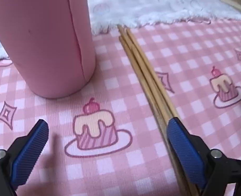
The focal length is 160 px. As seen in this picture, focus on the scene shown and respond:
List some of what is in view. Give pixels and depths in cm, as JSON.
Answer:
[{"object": "pink holder", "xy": [43, 37], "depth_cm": 8.7}, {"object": "chopsticks", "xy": [148, 74], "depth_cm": 15.7}, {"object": "pink checked counter", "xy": [211, 64], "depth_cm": 17.0}]

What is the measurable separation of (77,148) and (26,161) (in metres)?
0.051

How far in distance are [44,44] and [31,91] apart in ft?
0.247

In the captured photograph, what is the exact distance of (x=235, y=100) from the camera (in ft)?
0.481

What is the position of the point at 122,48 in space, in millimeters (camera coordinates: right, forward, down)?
(2, 178, -56)

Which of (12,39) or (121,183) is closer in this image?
(12,39)

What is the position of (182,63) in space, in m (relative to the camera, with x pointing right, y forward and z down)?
(0.070, 0.169, -0.037)

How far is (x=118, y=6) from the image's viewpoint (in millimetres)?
221

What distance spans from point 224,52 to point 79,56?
190 millimetres

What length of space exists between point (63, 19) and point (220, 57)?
0.626 feet

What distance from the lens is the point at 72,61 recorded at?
11.8cm

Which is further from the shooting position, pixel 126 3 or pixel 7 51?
pixel 126 3

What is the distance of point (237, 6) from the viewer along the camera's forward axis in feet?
1.697

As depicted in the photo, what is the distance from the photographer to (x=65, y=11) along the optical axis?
0.270 feet

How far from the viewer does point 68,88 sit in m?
0.139

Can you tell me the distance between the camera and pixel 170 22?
8.06 inches

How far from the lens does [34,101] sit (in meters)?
0.142
